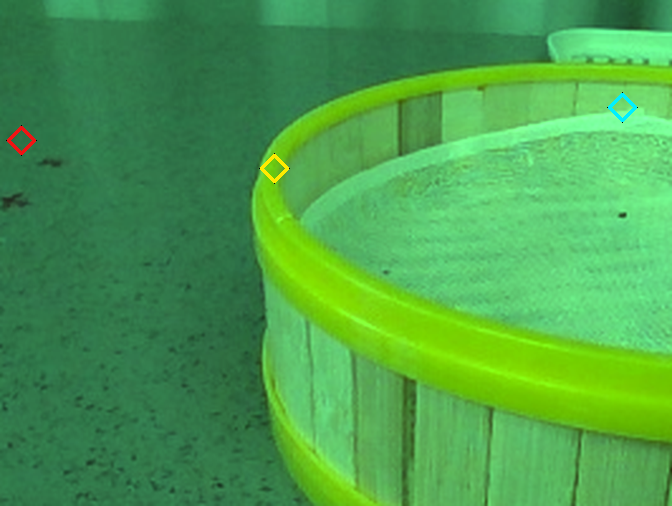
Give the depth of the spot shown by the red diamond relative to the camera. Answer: 51.2 centimeters
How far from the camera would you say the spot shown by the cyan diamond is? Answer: 36.2 centimeters
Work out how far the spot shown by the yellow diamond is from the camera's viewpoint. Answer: 26.9 centimeters
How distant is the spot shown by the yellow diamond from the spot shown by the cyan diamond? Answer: 15.4 centimeters
